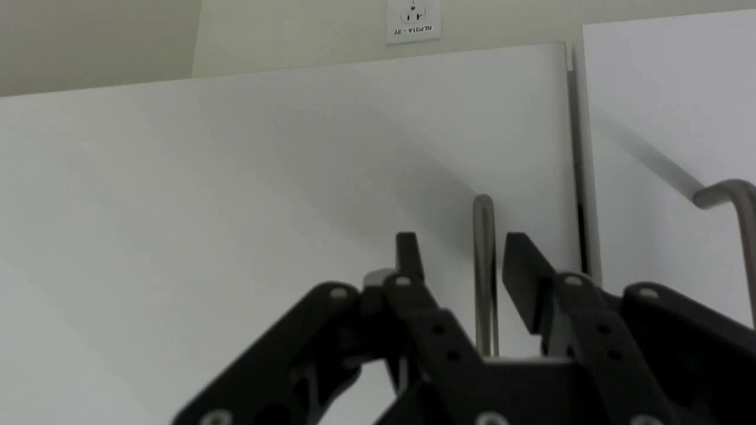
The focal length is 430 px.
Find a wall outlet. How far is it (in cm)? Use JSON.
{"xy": [405, 19], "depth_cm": 59.1}
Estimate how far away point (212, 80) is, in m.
0.228
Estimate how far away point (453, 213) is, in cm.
18.5
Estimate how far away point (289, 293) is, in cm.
19.7
